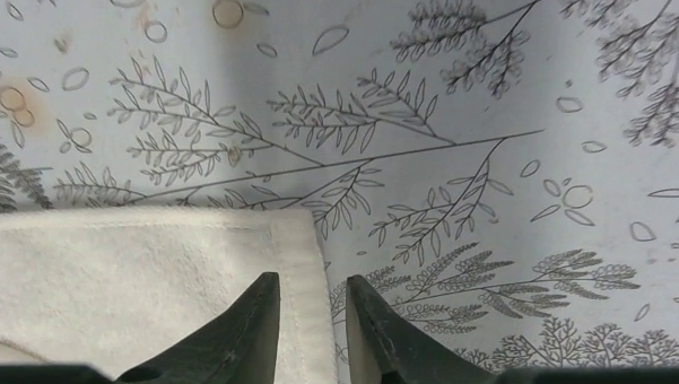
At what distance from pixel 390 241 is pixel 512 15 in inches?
2.97

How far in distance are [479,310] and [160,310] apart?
119 millimetres

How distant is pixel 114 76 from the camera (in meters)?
0.15

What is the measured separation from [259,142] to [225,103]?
1.6 cm

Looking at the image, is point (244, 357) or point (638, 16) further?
point (638, 16)

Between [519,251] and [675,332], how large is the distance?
64 mm

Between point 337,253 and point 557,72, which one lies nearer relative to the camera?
point 557,72

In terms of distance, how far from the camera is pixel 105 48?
0.476 feet

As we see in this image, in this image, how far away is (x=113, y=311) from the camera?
186 millimetres

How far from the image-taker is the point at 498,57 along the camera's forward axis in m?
0.14

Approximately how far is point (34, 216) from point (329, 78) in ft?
0.38

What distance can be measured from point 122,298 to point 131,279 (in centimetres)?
1.1

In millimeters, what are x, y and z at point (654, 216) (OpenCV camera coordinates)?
(96, 8, 153)

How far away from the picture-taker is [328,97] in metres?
0.15

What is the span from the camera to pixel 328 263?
17.0cm

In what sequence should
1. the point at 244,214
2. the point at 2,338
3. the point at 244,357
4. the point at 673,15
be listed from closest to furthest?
the point at 244,357 → the point at 673,15 → the point at 244,214 → the point at 2,338

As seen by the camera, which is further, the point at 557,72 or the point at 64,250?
the point at 64,250

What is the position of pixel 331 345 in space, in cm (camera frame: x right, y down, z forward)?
(-0.3, 5.7, 17.8)

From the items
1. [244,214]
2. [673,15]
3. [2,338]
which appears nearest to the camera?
[673,15]

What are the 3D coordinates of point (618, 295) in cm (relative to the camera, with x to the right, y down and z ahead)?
(9.3, 3.5, 16.5)

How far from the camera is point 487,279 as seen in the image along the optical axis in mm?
167

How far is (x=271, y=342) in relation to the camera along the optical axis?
117 mm

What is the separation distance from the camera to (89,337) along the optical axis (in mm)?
192
